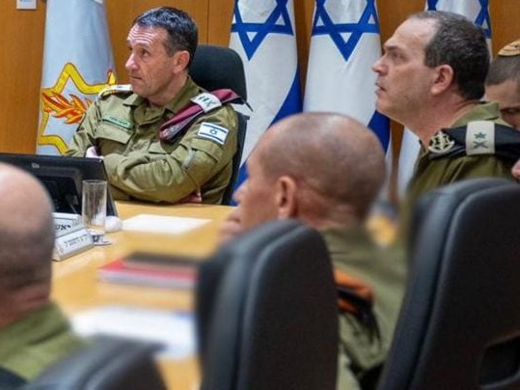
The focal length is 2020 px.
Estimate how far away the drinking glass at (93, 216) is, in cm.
438.1
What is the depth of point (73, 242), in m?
4.22
